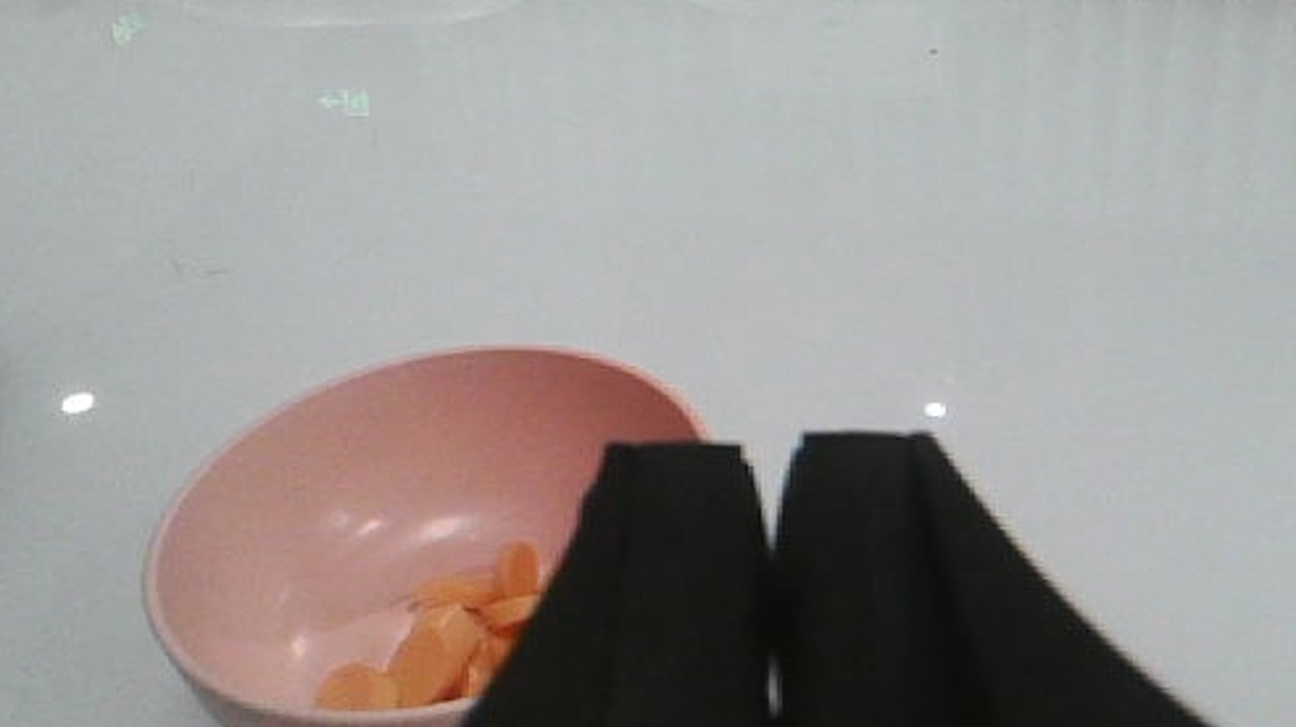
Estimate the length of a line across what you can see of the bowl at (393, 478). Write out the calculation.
Physical size ≈ 13.4 cm
Edges: (225, 724), (534, 348)
Size in pixels = √((534 - 225)² + (724 - 348)²) = 487 px
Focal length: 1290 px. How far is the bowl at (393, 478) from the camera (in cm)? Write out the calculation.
Depth = focal length · physical size / size in pixels = 1290 · 13.4 / 487 = 35.5 cm
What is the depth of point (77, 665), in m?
0.353
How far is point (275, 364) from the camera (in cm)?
48.3
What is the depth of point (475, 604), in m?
0.361
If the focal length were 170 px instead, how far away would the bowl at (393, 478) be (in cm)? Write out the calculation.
Depth = focal length · physical size / size in pixels = 170 · 13.4 / 487 = 4.7 cm
